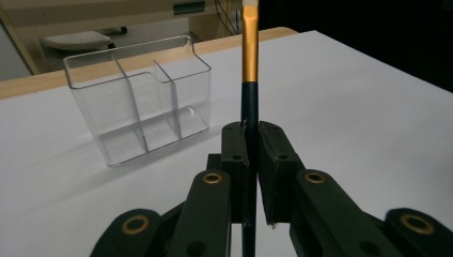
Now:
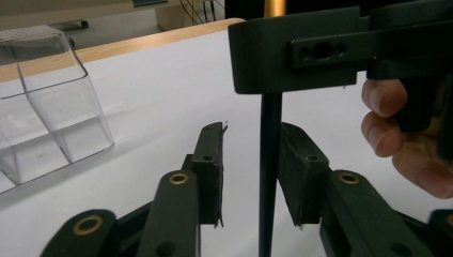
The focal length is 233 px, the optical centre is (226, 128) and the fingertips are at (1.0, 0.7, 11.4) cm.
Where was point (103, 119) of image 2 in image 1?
[207, 104]
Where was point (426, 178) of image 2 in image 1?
out of view
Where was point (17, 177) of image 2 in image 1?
[145, 146]
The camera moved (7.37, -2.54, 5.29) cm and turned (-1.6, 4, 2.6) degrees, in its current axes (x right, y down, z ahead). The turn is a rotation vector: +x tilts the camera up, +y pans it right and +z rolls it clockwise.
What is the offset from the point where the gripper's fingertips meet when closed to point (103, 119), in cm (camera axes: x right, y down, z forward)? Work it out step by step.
In image 1: (207, 104)
Lens distortion: small
Corrected for the turn = (207, 104) rotated by (1.6, -4, -2.6) degrees = (189, 98)
Shift in x = 189 - 103 = 86 px
Pixels from centre = 189 - 226 = -37 px
Depth = (focal length · move right - pixels from centre · move ahead) / shift = (233 · 7.37 - (-37) · 5.29) / 86 = (1717.21 - (-195.73)) / 86 = 1912.94 / 86 = 22.2 cm
Right of the camera = (x - centre x) · depth / focal length = (103 - 226) · 22.2 / 233 = -11.7 cm
Down from the camera = (y - centre y) · depth / focal length = (119 - 128) · 22.2 / 233 = -0.9 cm
Offset = (right, down, depth) - fingertips = (-11.7, -0.9, 22.2) - (1.0, 0.7, 11.4) = (-12.7, -1.6, 10.8) cm
Would the fingertips close on that exact spot? no
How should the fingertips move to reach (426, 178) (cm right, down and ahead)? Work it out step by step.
In image 1: out of view, so can't triangulate
Depth ≈ 11.1 cm
Right of the camera ≈ 9.7 cm
Down from the camera ≈ 2.4 cm
Offset = (right, down, depth) - fingertips = (9.7, 2.4, 11.1) - (1.0, 0.7, 11.4) = (8.7, 1.7, -0.3) cm
Would the fingertips close on that exact spot? no
